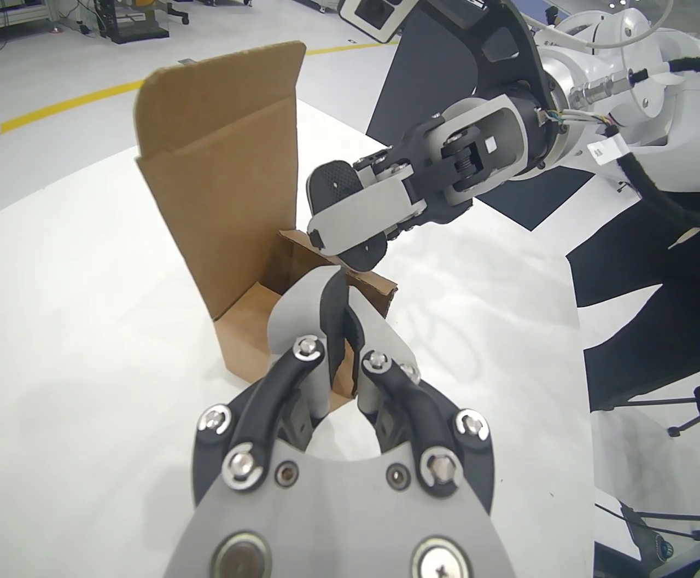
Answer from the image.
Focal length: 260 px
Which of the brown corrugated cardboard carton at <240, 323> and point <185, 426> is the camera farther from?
point <185, 426>
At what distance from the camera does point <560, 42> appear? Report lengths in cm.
about 14.2 cm
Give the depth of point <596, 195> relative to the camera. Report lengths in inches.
about 124.0 in
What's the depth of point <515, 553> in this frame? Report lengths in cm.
about 17.3 cm
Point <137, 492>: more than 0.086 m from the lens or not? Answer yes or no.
yes
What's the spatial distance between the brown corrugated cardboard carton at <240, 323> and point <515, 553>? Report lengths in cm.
about 25.5 cm
